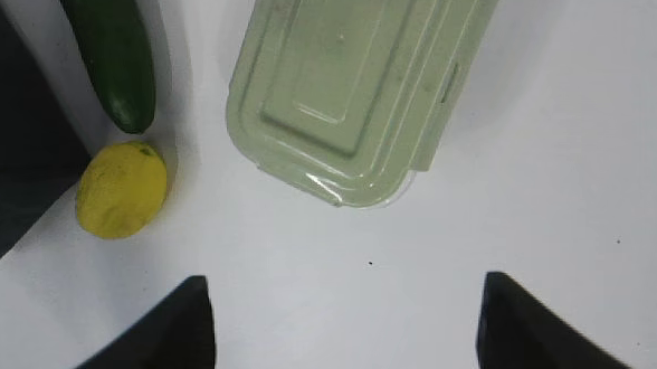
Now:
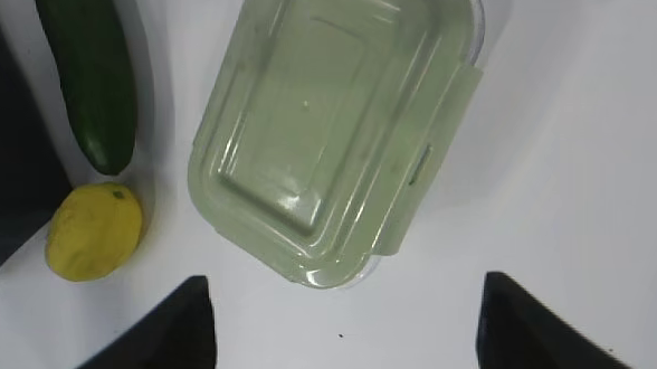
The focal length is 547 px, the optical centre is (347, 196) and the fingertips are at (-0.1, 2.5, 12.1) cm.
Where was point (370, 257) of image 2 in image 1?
[407, 173]
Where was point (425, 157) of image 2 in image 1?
[453, 76]
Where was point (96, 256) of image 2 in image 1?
[128, 212]
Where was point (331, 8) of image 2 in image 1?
out of view
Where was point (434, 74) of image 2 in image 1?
out of view
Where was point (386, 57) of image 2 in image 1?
out of view
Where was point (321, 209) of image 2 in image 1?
[361, 132]
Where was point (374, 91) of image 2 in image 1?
[406, 18]
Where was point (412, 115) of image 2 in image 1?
[443, 37]
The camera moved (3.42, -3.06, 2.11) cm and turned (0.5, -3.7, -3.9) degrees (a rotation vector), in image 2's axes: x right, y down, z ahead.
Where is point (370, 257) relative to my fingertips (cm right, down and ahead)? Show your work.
Match in image 1: (407, 173)
Lens distortion: small
Corrected for the turn = (407, 173) rotated by (-0.5, 3.7, 3.9) degrees = (444, 183)
Parallax in x = 444 - 370 = 74 px
Pixels from centre = 444 - 347 = 97 px
Depth = (focal length * move right - pixels from centre * move ahead) / parallax = (547 * 3.42 - 97 * 2.11) / 74 = (1870.74 - 204.67) / 74 = 1666.07 / 74 = 22.5 cm
Right of the camera = (x - centre x) * depth / focal length = (370 - 347) * 22.5 / 547 = 0.9 cm
Down from the camera = (y - centre y) * depth / focal length = (257 - 196) * 22.5 / 547 = 2.5 cm
Offset = (right, down, depth) - fingertips = (0.9, 2.5, 22.5) - (-0.1, 2.5, 12.1) = (1.0, 0.0, 10.4) cm
Between the fingers? no
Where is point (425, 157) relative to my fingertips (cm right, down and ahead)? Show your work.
Match in image 1: (453, 76)
Lens distortion: small
Corrected for the turn = (453, 76) rotated by (-0.5, 3.7, 3.9) degrees = (498, 88)
Parallax in x = 498 - 425 = 73 px
Pixels from centre = 498 - 347 = 151 px
Depth = (focal length * move right - pixels from centre * move ahead) / parallax = (547 * 3.42 - 151 * 2.11) / 73 = (1870.74 - 318.61) / 73 = 1552.13 / 73 = 21.3 cm
Right of the camera = (x - centre x) * depth / focal length = (425 - 347) * 21.3 / 547 = 3.0 cm
Down from the camera = (y - centre y) * depth / focal length = (157 - 196) * 21.3 / 547 = -1.5 cm
Offset = (right, down, depth) - fingertips = (3.0, -1.5, 21.3) - (-0.1, 2.5, 12.1) = (3.1, -4.0, 9.2) cm
Between the fingers? no
